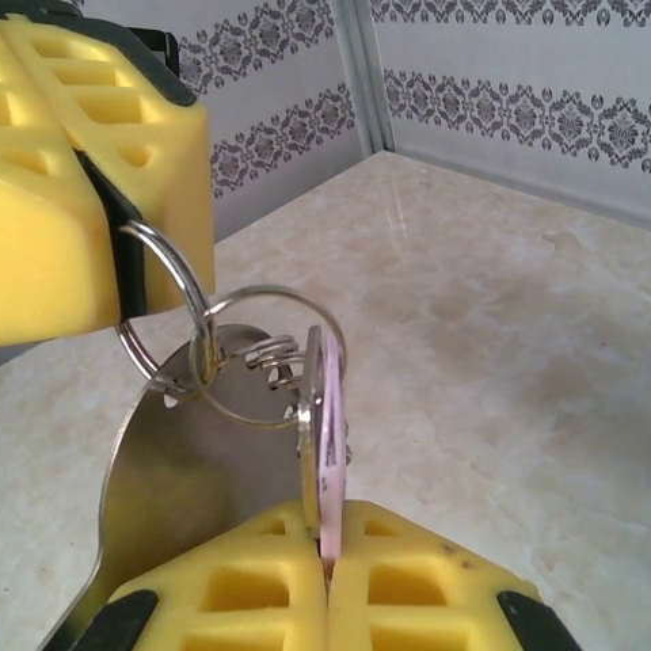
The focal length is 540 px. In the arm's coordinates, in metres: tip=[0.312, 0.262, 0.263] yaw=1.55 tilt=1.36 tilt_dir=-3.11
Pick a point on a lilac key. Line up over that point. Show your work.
Lilac key: pixel (324, 440)
Going straight down, the gripper lands at: (330, 532)
Error right in the picture ≈ 0.006 m
Error up in the picture ≈ -0.004 m
Picture right, in the arm's axes = (cos(yaw), sin(yaw)) = (cos(1.55), sin(1.55)) = (0.021, 1.000)
Picture up, in the arm's axes = (-sin(yaw), cos(yaw)) = (-1.000, 0.021)
Move = error right * picture right + error up * picture up = 0.006 * (0.021, 1.000) + (-0.004) * (-1.000, 0.021) = (0.004, 0.006) m
Target = tip + move = (0.312, 0.262) + (0.004, 0.006) = (0.316, 0.268) m
Distance to move = sqrt(0.004^2 + 0.006^2) = 0.007 m
Already lined up (within 0.02 m)? 0.007 < 0.02, so yes
